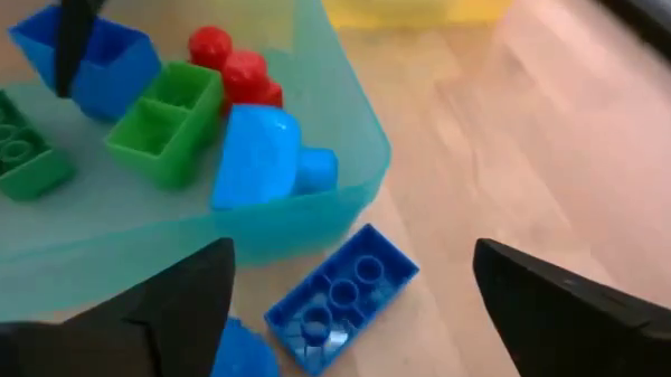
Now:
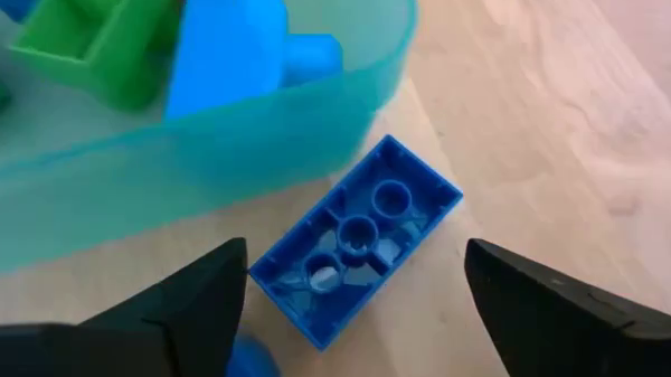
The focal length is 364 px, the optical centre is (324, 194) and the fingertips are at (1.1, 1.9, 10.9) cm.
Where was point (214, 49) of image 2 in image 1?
[250, 158]
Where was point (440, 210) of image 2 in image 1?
[402, 280]
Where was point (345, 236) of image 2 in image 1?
[334, 294]
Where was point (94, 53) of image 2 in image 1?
[164, 151]
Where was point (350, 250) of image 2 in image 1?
[337, 305]
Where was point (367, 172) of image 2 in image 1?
[351, 249]
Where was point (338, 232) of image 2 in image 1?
[329, 291]
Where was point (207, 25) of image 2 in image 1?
[246, 141]
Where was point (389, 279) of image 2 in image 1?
[364, 331]
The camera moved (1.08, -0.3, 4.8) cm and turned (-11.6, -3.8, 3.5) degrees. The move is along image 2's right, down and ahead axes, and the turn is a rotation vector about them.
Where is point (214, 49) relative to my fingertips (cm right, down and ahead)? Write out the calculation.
In image 1: (250, 158)
Lens distortion: small
With the camera's turn undone = (250, 158) rotated by (11.6, 3.8, -3.5) degrees = (268, 86)
Parallax in x = 268 - 214 = 54 px
Pixels from centre = 268 - 324 = -56 px
Depth = (focal length * move right - pixels from centre * move ahead) / parallax = (364 * 1.08 - (-56) * 4.8) / 54 = (393.12 - (-268.8)) / 54 = 661.92 / 54 = 12.3 cm
Right of the camera = (x - centre x) * depth / focal length = (214 - 324) * 12.3 / 364 = -3.7 cm
Down from the camera = (y - centre y) * depth / focal length = (49 - 194) * 12.3 / 364 = -4.9 cm
Offset = (right, down, depth) - fingertips = (-3.7, -4.9, 12.3) - (1.1, 1.9, 10.9) = (-4.8, -6.8, 1.4) cm
Is that point where the fingertips would close? no
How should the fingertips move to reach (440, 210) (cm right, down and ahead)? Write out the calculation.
In image 1: (402, 280)
Lens distortion: small, but the parallax is too slight for a reliable depth
Depth ≈ 11.4 cm
Right of the camera = (x - centre x) * depth / focal length = (440 - 324) * 11.4 / 364 = 3.6 cm
Down from the camera = (y - centre y) * depth / focal length = (210 - 194) * 11.4 / 364 = 0.5 cm
Offset = (right, down, depth) - fingertips = (3.6, 0.5, 11.4) - (1.1, 1.9, 10.9) = (2.5, -1.4, 0.5) cm
Is that point where the fingertips would close? maybe
